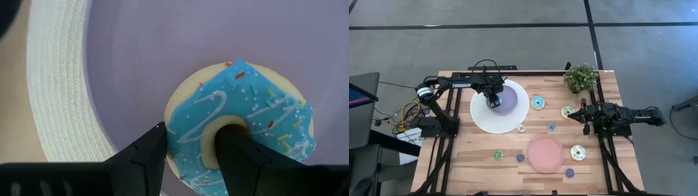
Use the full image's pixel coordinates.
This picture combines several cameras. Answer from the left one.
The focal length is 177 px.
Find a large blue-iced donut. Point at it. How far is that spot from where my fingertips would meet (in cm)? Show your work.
Where the fingertips would meet: pixel (192, 130), depth ≈ 11.0 cm
Large blue-iced donut: pixel (245, 109), depth ≈ 7.7 cm
Ahead = object depth − fingertip depth = 7.7 − 11.0 = -3.3 cm
Right of the fingertips ≈ 2.0 cm
Down from the fingertips ≈ -1.5 cm
Distance = √(ahead² + right² + down²) = √((-3.3)² + 2.0² + (-1.5)²) = 4.1 cm
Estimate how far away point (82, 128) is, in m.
0.125
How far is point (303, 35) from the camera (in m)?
0.101
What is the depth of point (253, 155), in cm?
6.4
